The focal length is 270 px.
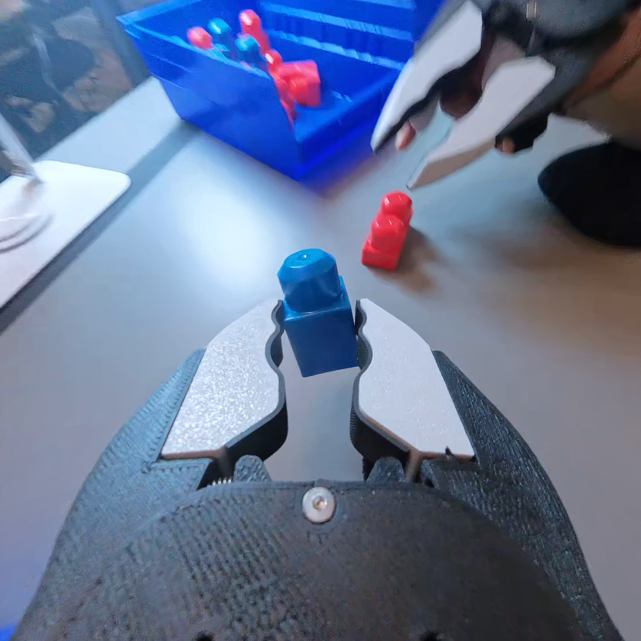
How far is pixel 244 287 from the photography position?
0.25 meters

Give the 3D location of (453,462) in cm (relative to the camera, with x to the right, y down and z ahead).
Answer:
(3.0, 3.2, 6.1)

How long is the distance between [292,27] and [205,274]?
41.9cm

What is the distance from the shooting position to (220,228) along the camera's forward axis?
287mm

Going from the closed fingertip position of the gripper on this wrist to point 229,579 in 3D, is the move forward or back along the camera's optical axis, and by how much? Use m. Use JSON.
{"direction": "back", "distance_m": 0.103}

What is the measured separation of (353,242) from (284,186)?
0.12 m

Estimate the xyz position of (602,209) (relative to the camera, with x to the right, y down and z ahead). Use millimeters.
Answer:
(254, -100, 242)

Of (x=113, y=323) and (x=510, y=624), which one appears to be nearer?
(x=510, y=624)

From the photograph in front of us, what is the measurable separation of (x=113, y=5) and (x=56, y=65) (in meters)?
0.47

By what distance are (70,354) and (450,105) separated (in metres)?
0.37

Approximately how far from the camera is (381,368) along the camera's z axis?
0.282 ft

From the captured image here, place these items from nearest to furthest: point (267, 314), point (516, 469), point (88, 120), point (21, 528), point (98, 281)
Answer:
point (516, 469) < point (267, 314) < point (21, 528) < point (98, 281) < point (88, 120)

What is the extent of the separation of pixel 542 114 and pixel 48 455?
0.39m

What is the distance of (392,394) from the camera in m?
0.08

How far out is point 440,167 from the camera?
0.607ft

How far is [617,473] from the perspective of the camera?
160 mm

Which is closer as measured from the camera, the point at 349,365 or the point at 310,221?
the point at 349,365

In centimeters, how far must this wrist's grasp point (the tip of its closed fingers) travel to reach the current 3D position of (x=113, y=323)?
20.3

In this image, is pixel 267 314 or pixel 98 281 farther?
pixel 98 281

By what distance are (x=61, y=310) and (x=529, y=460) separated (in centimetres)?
34.1

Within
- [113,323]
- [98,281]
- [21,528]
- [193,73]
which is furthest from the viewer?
[193,73]

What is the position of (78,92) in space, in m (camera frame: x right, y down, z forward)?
(-1.420, -1.339, 1.579)

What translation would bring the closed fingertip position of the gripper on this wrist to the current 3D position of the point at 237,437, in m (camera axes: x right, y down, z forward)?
(-0.020, 0.037, -0.079)

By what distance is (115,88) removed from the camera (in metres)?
2.01

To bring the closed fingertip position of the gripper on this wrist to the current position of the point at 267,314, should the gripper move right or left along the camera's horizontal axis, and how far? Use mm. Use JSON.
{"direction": "left", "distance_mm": 22}

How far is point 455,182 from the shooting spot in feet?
0.98

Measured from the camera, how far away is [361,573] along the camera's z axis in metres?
0.04
